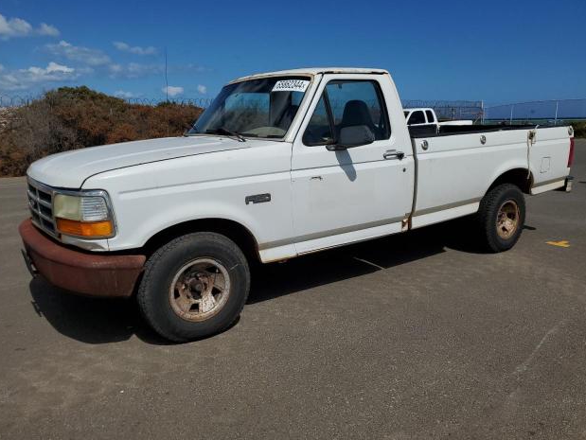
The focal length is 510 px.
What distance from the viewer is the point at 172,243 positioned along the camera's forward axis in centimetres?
366

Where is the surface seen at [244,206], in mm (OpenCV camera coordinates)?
(-374, -103, 3931)

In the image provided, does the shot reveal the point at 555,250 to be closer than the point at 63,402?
No

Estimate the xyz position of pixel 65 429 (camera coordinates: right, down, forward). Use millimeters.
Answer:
(-1264, 1164, 2815)

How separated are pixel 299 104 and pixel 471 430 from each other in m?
2.79

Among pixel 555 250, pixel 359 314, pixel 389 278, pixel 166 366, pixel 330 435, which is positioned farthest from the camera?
pixel 555 250

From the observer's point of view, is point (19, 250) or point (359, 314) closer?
point (359, 314)

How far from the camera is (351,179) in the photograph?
14.7 feet

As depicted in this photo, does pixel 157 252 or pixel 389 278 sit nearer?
pixel 157 252

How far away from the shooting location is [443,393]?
123 inches

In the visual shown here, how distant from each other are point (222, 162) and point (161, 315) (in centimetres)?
121

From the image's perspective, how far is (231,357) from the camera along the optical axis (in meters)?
3.64

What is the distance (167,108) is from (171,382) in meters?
21.0

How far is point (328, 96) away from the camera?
447 centimetres

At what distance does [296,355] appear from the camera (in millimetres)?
3644

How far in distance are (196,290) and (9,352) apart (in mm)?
1417

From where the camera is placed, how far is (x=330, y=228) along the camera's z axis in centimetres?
447

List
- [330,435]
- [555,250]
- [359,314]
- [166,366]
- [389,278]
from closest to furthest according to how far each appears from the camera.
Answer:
[330,435] < [166,366] < [359,314] < [389,278] < [555,250]

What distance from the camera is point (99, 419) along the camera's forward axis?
9.50 ft

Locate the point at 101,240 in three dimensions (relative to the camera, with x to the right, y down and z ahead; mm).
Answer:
(-1294, 141, 3425)

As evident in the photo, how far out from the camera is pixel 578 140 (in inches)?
1086

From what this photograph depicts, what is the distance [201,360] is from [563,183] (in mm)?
5504

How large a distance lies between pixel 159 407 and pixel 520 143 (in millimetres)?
5030
